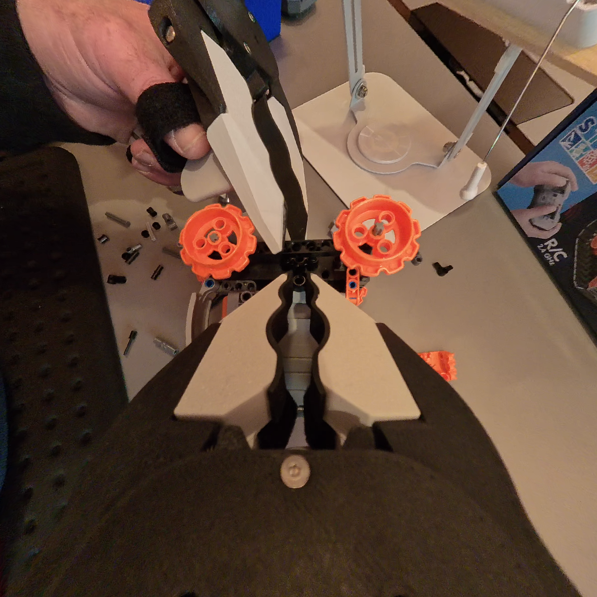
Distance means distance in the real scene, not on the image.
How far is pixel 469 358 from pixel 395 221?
0.183 m

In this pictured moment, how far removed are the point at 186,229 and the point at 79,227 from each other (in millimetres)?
224

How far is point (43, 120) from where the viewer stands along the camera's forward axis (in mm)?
162

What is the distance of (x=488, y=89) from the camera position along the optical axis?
183 mm

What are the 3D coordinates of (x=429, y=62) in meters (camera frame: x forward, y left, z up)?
(0.347, -0.182, 0.327)

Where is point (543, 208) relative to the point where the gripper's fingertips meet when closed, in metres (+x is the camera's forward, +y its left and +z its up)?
(0.089, -0.235, 0.072)

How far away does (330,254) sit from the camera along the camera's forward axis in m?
0.144

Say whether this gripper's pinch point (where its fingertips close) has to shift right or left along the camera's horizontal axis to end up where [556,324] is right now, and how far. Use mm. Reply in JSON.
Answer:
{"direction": "right", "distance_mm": 247}

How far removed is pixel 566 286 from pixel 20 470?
0.497 meters

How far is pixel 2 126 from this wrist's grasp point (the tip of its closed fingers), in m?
0.211

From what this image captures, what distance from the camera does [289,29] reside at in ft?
1.226

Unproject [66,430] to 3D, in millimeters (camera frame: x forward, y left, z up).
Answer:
(201, 186, -106)

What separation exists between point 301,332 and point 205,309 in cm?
6.4

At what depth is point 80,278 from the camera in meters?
0.245

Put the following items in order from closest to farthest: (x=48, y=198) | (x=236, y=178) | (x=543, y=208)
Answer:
(x=236, y=178), (x=543, y=208), (x=48, y=198)

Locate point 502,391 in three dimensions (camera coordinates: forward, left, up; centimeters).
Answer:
(22.4, -18.2, -8.3)

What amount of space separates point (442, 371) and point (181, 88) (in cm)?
27.2

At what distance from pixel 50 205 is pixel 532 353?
1.660 ft

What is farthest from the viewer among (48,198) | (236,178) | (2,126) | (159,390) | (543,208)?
(48,198)

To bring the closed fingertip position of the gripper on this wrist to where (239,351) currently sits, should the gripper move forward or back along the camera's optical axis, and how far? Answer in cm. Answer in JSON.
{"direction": "back", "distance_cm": 7.1}

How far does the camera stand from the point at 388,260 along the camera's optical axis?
0.385 ft

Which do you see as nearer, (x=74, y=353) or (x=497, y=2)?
(x=497, y=2)

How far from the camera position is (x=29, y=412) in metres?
0.205

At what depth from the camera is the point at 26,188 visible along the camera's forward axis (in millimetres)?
272

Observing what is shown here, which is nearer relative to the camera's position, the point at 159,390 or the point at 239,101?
the point at 159,390

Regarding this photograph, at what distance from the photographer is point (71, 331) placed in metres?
0.227

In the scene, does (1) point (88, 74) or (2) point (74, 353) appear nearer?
(1) point (88, 74)
